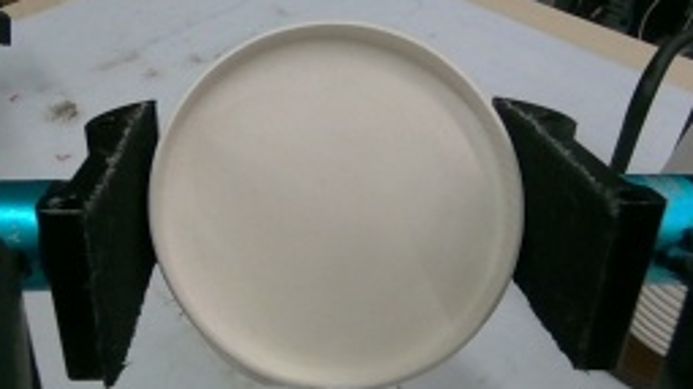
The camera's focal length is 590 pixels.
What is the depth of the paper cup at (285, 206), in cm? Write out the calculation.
Actual size ≈ 5.7 cm
Endpoints: (150, 206), (520, 206)
Size in the image = 520 - 150 = 370 px
Distance from the camera = focal length × actual size / size in the image = 590 × 5.7 / 370 = 9.1 cm
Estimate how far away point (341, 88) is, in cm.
9.6
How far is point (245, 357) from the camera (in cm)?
8.9
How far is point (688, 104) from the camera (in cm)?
38.8
